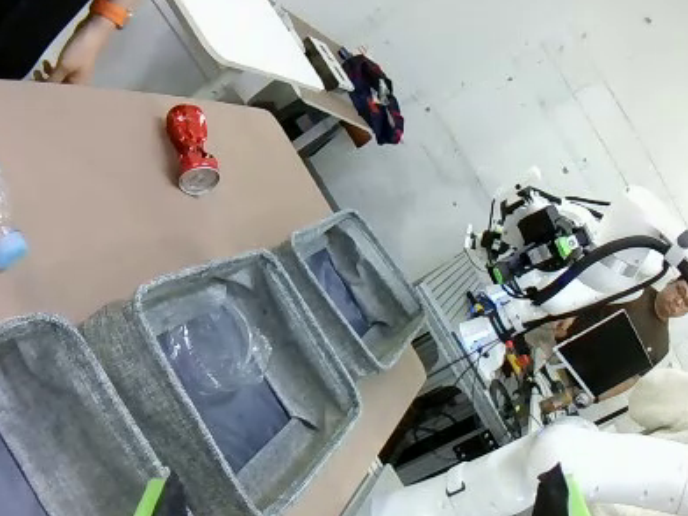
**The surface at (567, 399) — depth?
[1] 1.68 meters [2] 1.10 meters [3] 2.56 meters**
3

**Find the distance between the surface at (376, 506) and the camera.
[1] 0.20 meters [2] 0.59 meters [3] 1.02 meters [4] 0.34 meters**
3

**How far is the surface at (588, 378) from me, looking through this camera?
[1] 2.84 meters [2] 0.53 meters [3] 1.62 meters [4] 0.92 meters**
1

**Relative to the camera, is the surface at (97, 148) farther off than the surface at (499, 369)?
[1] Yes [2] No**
2

